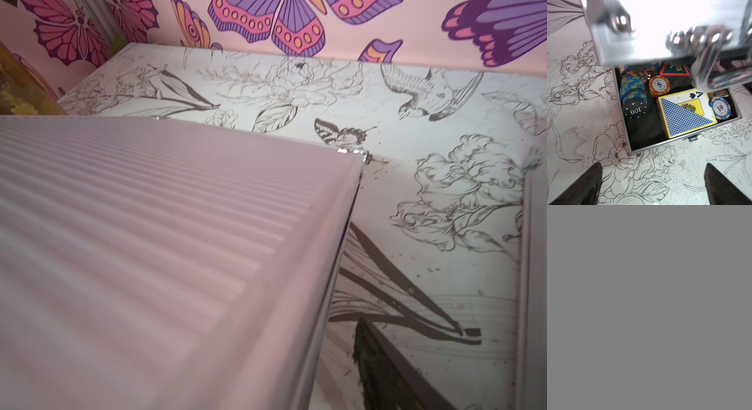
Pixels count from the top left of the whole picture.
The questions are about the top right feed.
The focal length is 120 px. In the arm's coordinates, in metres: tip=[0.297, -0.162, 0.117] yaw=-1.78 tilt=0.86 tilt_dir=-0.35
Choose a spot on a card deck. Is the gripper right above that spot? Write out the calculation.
Card deck: pixel (684, 112)
Going straight down, the gripper lands at: (643, 161)
Gap right in the picture: about 0.063 m
Gap up in the picture: about 0.071 m
Picture right, in the arm's axes = (cos(yaw), sin(yaw)) = (cos(-1.78), sin(-1.78)) = (-0.208, -0.978)
Picture up, in the arm's axes = (-sin(yaw), cos(yaw)) = (0.978, -0.208)
Move = gap right * picture right + gap up * picture up = 0.063 * (-0.208, -0.978) + 0.071 * (0.978, -0.208) = (0.056, -0.076) m
New position = tip + move = (0.297, -0.162) + (0.056, -0.076) = (0.353, -0.238) m
Length of the move = sqrt(0.056^2 + (-0.076)^2) = 0.094 m
Lined up (within 0.02 m)? 0.094 >= 0.02, so no
